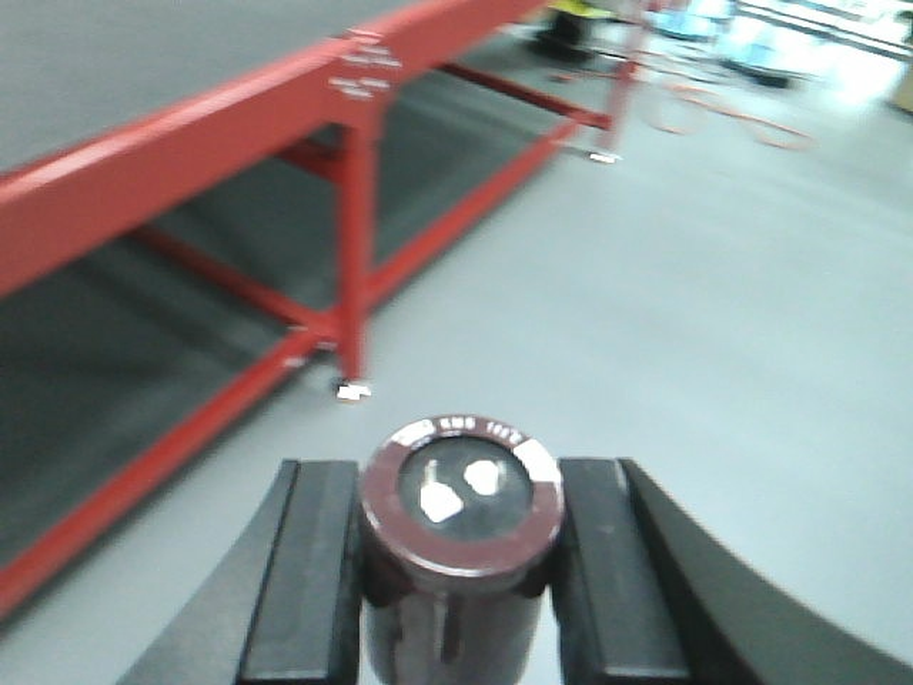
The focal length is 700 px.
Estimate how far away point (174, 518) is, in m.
1.212
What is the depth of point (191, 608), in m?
0.097
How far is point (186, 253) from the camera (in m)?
1.801
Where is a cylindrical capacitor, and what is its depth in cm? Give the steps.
Pixel: (461, 491)
Opposite edges: (365, 550), (548, 550)
Size in the image = 548 - 365 = 183 px
Real size ≈ 2.7 cm
Depth = focal length × real size / size in the image = 700 × 2.7 / 183 = 10.3 cm
